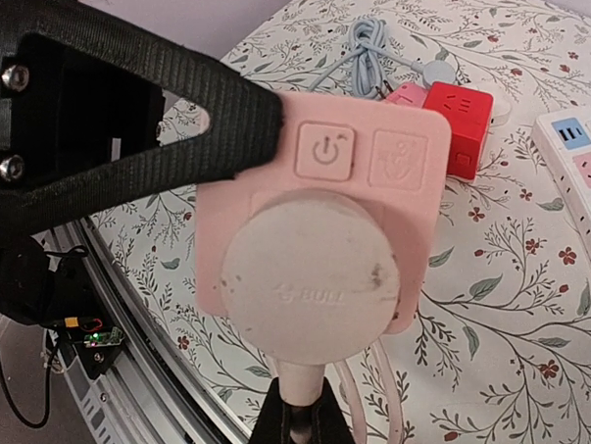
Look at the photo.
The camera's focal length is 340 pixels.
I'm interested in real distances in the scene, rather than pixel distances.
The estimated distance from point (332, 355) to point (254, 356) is 232 millimeters.
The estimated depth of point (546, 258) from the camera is 224 millimeters.
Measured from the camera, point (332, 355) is 66 millimeters away.
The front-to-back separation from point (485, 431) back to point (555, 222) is 47 millimeters.
